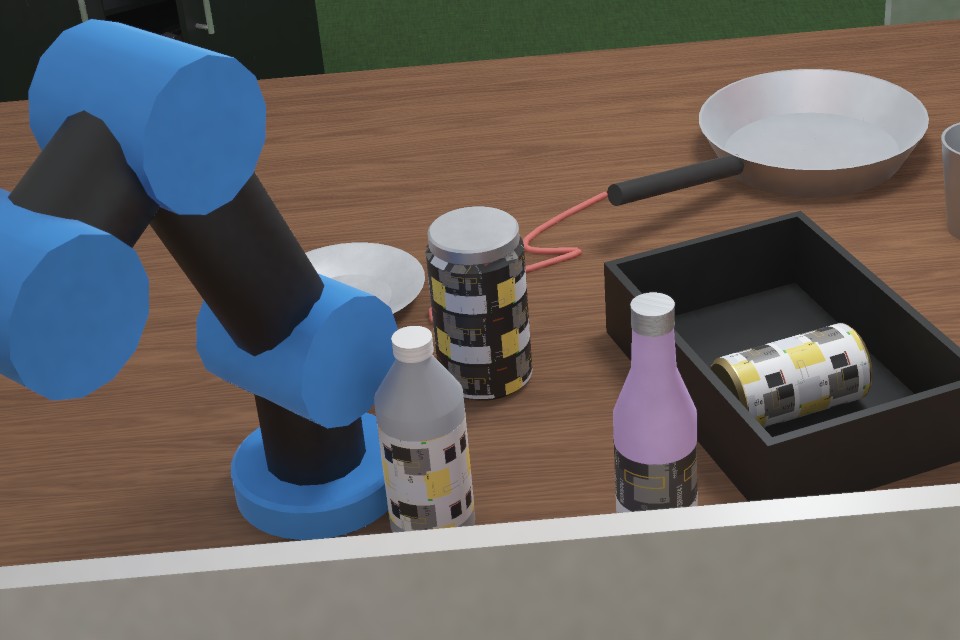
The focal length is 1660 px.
What's the distance from my viewpoint to the jar at (480, 301)?
1.39 m

How far from the camera would you say the pan at (798, 136) is?
1.82 m

Nearer to camera: the can at (798, 374), or the bottle at (654, 417)?
the bottle

I'd like the distance from the camera to pixel (235, 526).
1.34 m

How much distance separates the camera from pixel (66, 74)?
1.07 m

How far back from the lens is pixel (368, 79)?
2.04 m

